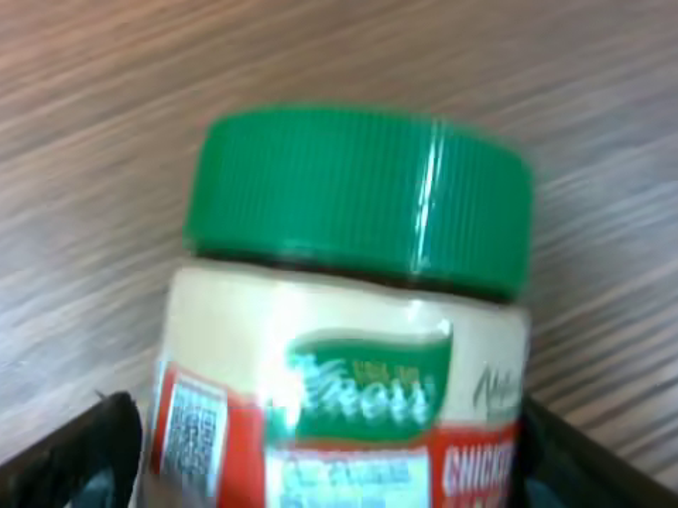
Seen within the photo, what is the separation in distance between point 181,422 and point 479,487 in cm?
4.7

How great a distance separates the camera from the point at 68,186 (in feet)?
0.413

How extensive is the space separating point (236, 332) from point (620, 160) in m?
0.126

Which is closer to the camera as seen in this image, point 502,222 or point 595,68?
point 502,222

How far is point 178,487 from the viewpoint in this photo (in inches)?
2.75

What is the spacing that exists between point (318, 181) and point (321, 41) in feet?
0.276

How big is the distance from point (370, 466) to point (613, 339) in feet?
0.330

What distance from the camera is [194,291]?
7.3 centimetres

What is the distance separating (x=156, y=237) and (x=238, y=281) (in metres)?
0.069

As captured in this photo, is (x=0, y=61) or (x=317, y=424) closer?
(x=317, y=424)

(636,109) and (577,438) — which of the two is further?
(636,109)

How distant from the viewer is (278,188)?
0.070 metres

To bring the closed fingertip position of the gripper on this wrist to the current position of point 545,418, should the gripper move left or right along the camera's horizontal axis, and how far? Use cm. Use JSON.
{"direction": "right", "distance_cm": 4.1}

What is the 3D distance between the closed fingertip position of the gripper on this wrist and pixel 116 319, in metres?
0.065

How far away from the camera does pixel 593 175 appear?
0.446ft

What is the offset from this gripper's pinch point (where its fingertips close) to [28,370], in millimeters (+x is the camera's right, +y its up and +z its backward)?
(-80, 2, -26)

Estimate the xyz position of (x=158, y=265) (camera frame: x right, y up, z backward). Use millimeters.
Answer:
(-50, -3, -126)

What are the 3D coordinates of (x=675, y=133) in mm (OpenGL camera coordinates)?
(99, 36, -139)

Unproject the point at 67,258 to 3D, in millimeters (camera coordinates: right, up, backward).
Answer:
(-76, -1, -124)

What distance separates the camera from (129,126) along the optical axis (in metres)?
0.129

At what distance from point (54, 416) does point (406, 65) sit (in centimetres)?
14.0

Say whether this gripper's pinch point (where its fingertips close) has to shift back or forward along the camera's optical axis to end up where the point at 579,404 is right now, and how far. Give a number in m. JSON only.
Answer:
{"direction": "forward", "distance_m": 0.035}

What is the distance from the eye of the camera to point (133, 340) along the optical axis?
0.123 meters

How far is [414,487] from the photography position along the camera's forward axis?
0.065 meters

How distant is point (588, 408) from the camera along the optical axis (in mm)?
130
